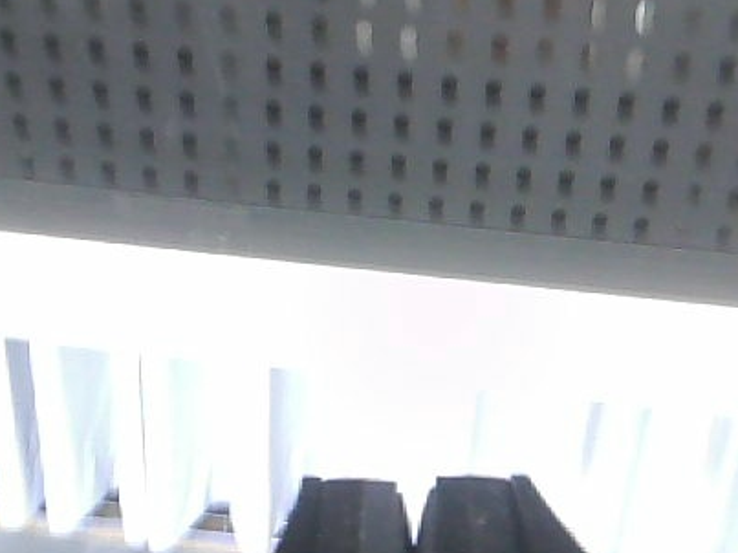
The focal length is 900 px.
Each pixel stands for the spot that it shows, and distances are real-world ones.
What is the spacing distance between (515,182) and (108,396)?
1.066 m

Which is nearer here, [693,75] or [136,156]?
[693,75]

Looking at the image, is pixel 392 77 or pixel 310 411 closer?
pixel 392 77

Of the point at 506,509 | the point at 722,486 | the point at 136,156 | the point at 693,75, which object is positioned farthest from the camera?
the point at 722,486

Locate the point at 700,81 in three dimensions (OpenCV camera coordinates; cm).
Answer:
(11.9, -7.0, 32.3)

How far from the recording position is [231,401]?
1.254 m

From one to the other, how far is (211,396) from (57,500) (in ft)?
0.918

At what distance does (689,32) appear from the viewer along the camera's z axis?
315 mm

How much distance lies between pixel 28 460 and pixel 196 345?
108.7 cm

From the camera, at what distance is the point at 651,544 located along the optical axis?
49.67 inches

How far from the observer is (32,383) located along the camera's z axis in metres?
1.290

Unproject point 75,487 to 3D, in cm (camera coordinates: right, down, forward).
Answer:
(-42.4, 30.8, 134.0)

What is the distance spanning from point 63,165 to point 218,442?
1022 millimetres

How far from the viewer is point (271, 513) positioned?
1321mm

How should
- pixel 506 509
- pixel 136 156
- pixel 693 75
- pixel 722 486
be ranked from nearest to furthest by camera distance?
1. pixel 506 509
2. pixel 693 75
3. pixel 136 156
4. pixel 722 486

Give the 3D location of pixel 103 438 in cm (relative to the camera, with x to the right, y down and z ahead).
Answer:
(-38.3, 23.6, 133.5)

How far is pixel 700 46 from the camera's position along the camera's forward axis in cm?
31.7

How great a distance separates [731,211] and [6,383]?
3.690 feet

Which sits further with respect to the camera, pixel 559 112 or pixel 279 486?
pixel 279 486

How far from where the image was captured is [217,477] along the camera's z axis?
136.7 centimetres

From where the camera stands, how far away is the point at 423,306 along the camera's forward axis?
0.366m

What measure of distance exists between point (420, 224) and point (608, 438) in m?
0.958

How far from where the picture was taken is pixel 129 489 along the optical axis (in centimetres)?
132.0
